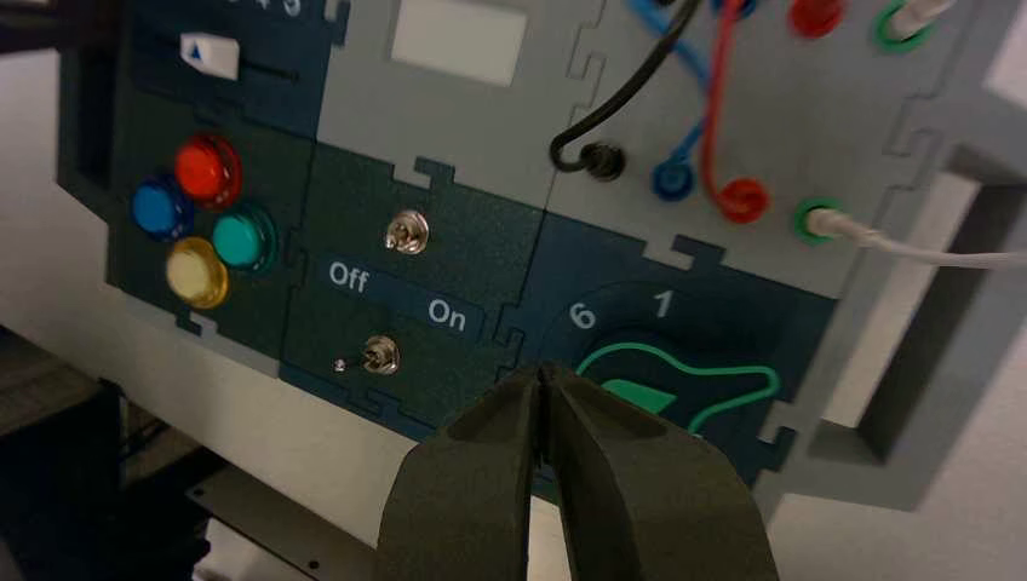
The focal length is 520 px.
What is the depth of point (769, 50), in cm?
15.4
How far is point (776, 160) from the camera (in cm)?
15.9
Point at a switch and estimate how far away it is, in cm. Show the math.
Position in the image: (208, 53)
Edge pixels: (206, 73), (213, 35)
Size in the image = sqrt((213 - 206)^2 + (73 - 35)^2) = 39 px
True size ≈ 1.5 cm
Depth = focal length * true size / size in the image = 520 * 1.5 / 39 = 20.0 cm
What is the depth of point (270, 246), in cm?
22.1
